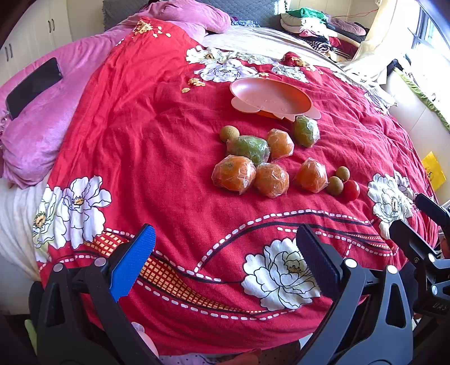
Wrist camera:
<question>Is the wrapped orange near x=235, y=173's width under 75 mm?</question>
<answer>Yes</answer>
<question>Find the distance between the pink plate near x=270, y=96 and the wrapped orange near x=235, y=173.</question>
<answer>22.2 cm</answer>
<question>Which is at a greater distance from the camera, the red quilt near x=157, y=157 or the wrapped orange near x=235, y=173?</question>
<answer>The red quilt</answer>
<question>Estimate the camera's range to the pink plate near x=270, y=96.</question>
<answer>30.9 cm</answer>
